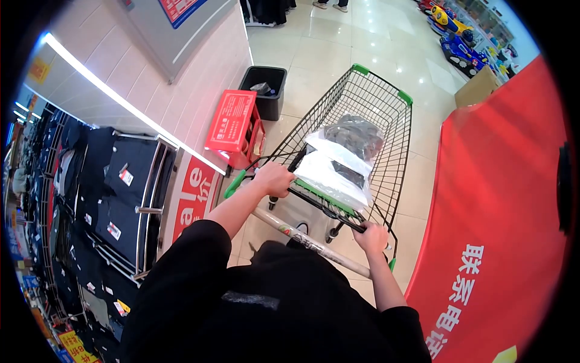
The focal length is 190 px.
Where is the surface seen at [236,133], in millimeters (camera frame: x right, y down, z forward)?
(-259, -272, 875)

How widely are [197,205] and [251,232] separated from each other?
0.487 m

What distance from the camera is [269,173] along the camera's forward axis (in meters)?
0.496

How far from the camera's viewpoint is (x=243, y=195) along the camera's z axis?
0.441 meters

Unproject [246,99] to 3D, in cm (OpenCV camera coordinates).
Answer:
(-22.7, -48.0, 90.3)

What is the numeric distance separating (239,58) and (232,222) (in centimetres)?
107.2

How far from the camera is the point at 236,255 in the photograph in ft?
4.214

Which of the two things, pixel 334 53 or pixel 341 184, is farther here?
pixel 334 53

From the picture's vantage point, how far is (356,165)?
0.798m

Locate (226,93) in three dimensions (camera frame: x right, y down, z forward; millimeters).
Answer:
(-343, -523, 889)

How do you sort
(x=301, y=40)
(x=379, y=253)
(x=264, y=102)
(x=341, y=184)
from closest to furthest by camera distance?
(x=379, y=253), (x=341, y=184), (x=264, y=102), (x=301, y=40)

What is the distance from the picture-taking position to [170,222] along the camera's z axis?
705mm

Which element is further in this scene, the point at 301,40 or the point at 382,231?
the point at 301,40

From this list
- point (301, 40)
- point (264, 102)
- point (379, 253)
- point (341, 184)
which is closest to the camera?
point (379, 253)

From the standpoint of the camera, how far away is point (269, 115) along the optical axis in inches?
51.67

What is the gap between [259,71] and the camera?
1176mm

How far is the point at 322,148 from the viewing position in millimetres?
840

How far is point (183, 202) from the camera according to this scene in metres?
0.811

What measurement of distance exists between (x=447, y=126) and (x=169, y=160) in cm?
225.5

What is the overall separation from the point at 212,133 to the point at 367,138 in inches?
30.61

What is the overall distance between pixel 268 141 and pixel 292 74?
742 mm

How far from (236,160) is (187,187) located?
0.544 metres
